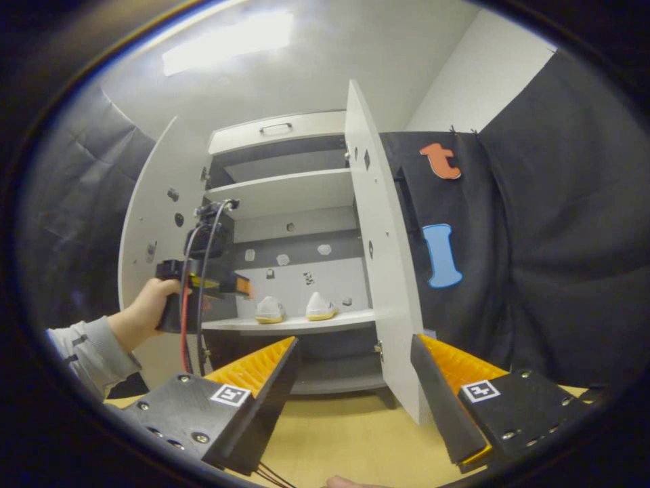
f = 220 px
depth to the spot at (177, 172) = 44.7 centimeters
straight-line distance the cabinet seen at (284, 190) to the spot at (240, 214) = 25.4 centimeters
measured depth of the cabinet seen at (284, 190) = 69.2 centimeters
proximity winner the spot at (347, 316) vs the spot at (296, 214) = The spot at (347, 316)
the spot at (515, 352) depth = 66.6 centimeters
distant one of the spot at (240, 214), the spot at (385, 326) = The spot at (240, 214)
direct distance the spot at (385, 326)–the spot at (347, 316) = 15.6 centimeters
the spot at (386, 125) observed depth = 194.9 centimeters
